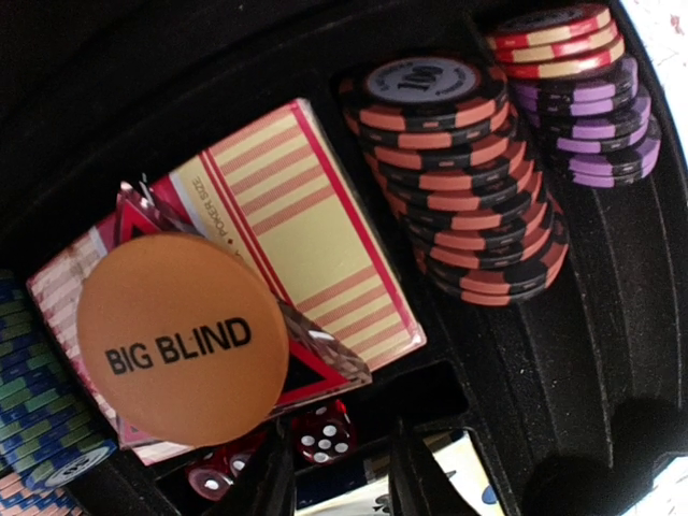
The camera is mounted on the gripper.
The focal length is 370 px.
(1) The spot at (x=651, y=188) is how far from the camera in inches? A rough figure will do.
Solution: Around 3 in.
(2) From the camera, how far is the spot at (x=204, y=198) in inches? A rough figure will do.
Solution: Around 3 in.
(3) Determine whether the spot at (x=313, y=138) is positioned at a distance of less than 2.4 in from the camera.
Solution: No.
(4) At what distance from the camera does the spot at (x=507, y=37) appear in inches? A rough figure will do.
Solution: Around 3 in.
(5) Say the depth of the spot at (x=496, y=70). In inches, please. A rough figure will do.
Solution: Around 3 in.
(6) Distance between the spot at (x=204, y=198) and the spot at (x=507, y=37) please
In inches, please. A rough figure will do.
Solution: Around 3 in.
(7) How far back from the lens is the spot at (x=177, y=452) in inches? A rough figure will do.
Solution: Around 3 in.
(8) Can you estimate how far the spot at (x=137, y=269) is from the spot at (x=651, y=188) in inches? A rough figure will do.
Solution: Around 6 in.
